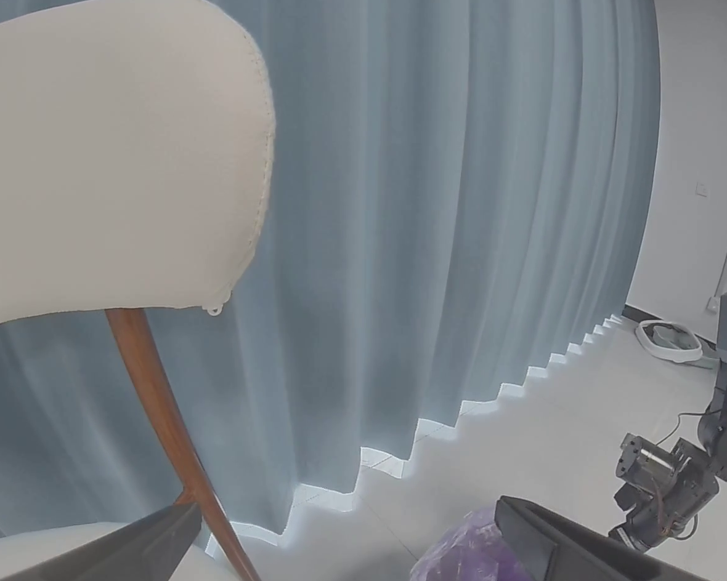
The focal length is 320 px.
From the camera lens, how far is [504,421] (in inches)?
37.68

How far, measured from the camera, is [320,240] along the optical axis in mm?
503

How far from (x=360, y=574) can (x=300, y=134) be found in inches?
31.40

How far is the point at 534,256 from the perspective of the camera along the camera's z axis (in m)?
0.87

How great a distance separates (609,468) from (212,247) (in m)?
1.13

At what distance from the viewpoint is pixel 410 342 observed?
2.323ft

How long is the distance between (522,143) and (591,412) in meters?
0.94

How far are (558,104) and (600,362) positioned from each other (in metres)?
1.17

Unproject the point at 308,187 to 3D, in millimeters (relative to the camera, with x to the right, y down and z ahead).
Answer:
(-81, -156, 473)

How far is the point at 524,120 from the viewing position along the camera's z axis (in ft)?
2.19

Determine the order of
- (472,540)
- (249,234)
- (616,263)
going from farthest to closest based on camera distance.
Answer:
(616,263) > (472,540) > (249,234)

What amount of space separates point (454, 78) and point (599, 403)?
1.20 meters

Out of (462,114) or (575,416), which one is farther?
(575,416)

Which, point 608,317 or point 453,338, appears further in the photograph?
point 608,317

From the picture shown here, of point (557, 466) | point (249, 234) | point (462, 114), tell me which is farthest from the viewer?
point (557, 466)

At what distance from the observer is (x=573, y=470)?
73.2cm

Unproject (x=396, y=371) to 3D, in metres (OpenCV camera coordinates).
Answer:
(0.078, 0.185, 0.719)

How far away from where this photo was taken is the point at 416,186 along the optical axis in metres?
0.60

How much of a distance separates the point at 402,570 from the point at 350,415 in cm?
35.1

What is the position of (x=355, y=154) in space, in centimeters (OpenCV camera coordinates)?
(-0.9, -19.2, 44.3)

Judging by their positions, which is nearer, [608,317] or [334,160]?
[334,160]

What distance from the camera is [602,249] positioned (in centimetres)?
119.3

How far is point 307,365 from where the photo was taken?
58.9 centimetres
